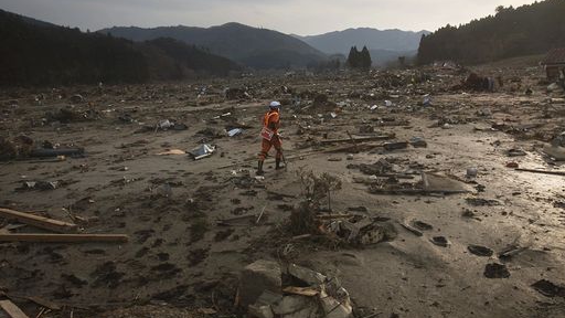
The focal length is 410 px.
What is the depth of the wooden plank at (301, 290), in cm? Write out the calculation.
Opposite edges: (282, 290), (320, 292)
True span ≈ 31.1 cm
Span in the image = √((320 - 282)² + (292 - 290)²) = 38 px
Distance from the camera = focal length · true span / span in the image = 410 · 31.1 / 38 = 335.6 cm
